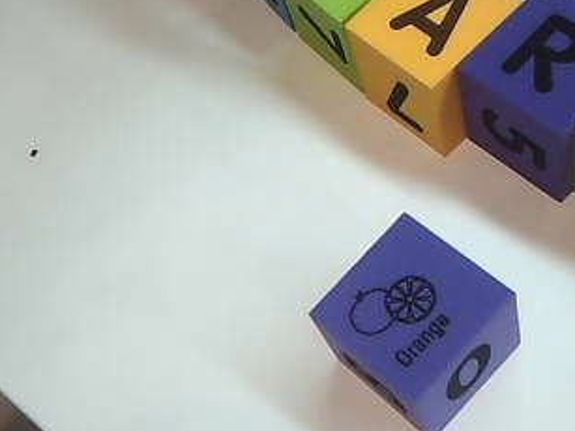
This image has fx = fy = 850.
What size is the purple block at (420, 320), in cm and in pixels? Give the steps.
True size ≈ 6.7 cm
Edge pixels: (357, 263), (486, 380)
Apparent size = √((486 − 357)² + (380 − 263)²) = 174 px
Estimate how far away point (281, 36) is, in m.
0.42
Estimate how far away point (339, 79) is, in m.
0.40
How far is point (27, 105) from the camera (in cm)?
44.7
